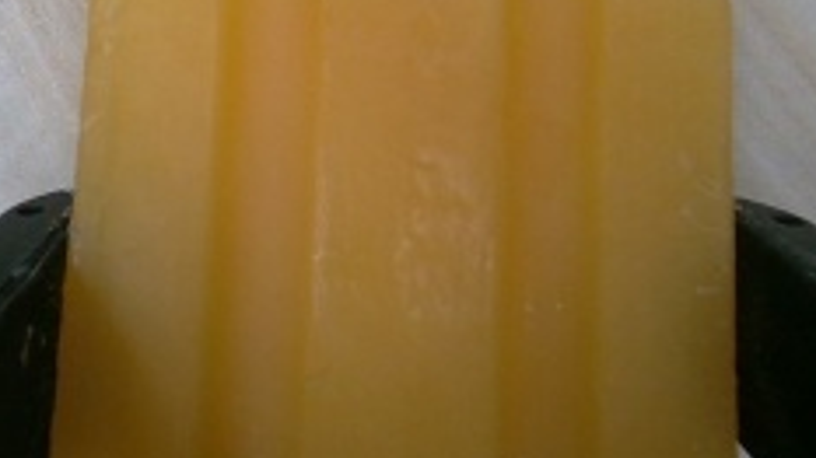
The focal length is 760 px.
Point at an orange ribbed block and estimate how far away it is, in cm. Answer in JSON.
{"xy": [397, 389], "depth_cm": 7.3}
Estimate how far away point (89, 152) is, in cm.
7.9
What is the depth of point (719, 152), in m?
0.08
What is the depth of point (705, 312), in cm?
7.6
